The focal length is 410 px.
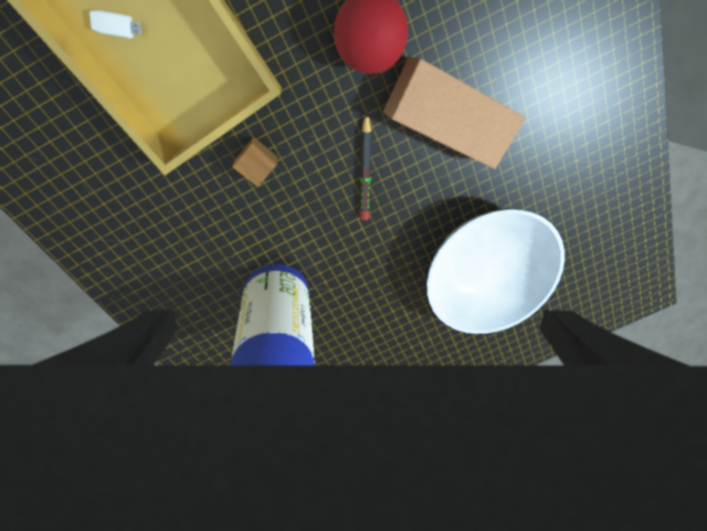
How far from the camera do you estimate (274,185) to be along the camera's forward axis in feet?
1.292

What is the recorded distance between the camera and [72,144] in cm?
35.3

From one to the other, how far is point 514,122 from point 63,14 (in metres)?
0.365

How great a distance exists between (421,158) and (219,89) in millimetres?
192

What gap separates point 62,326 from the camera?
4.881 feet

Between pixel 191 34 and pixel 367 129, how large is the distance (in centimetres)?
15.9

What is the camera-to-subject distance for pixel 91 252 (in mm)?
401

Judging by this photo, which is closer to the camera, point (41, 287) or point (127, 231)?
point (127, 231)

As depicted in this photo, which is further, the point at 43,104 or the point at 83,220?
the point at 83,220

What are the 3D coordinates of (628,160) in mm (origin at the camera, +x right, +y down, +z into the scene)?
(288, -110, 433)

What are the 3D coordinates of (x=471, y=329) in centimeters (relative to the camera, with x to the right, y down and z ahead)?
(13.1, 7.1, 46.0)

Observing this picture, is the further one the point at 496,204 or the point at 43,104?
the point at 496,204

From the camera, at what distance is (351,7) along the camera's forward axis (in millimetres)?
294

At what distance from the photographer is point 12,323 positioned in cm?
145.5

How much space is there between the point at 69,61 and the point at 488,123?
0.324 meters

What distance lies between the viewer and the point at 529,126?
1.314 feet

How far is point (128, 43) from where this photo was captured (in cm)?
32.1
